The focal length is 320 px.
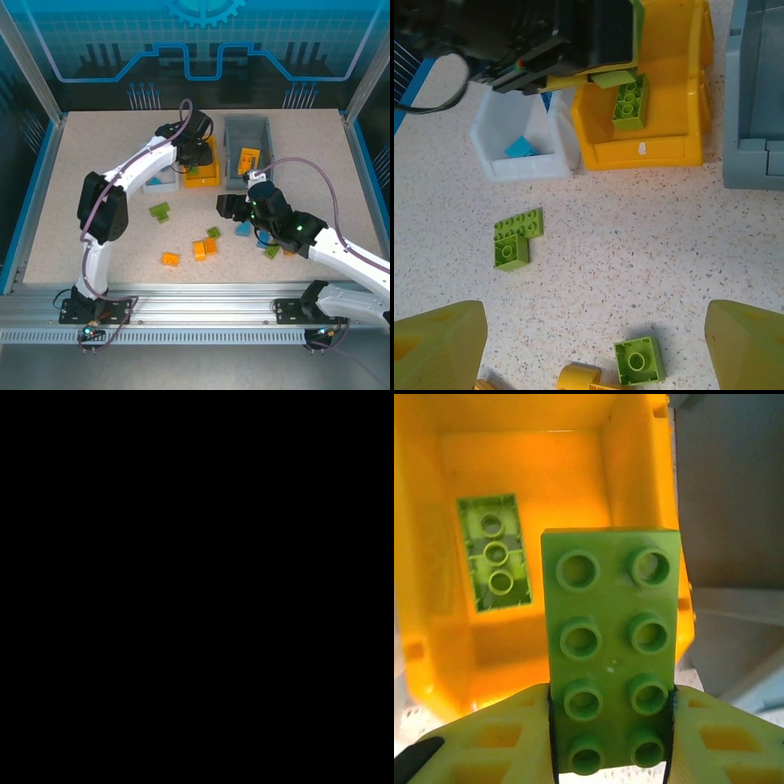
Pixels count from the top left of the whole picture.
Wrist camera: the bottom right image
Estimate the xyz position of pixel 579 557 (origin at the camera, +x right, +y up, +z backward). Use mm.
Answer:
(-2, 7, -73)

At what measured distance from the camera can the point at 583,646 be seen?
79mm

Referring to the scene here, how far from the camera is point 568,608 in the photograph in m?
0.075

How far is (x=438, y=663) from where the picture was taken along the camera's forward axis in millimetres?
131

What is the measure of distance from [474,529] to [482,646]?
0.071 m

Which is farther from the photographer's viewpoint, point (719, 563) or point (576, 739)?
point (719, 563)

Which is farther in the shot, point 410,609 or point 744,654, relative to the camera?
point 744,654

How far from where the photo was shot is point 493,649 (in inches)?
7.82

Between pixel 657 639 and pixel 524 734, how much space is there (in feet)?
0.124

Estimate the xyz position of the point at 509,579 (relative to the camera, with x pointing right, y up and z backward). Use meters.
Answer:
(-0.044, 0.005, -0.181)

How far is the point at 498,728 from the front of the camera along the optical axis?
7.0cm

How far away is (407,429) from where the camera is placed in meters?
0.129

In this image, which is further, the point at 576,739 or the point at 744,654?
the point at 744,654

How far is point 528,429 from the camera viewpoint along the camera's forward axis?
7.68 inches

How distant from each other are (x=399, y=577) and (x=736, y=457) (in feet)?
0.515

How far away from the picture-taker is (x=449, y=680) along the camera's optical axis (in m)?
0.141

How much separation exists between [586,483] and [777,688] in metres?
0.172
